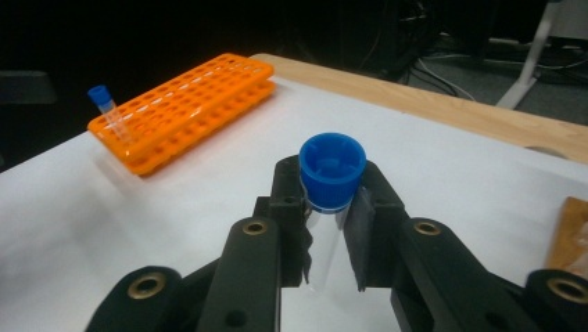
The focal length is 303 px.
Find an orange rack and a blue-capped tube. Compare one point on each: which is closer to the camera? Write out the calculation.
Orange rack: pixel (186, 108), depth ~ 38.8 cm
Blue-capped tube: pixel (330, 201), depth ~ 8.6 cm
Depths: 8.6 < 38.8
Closer: blue-capped tube
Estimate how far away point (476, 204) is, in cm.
26.8
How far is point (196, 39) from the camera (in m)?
1.179
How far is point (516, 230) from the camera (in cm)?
24.3
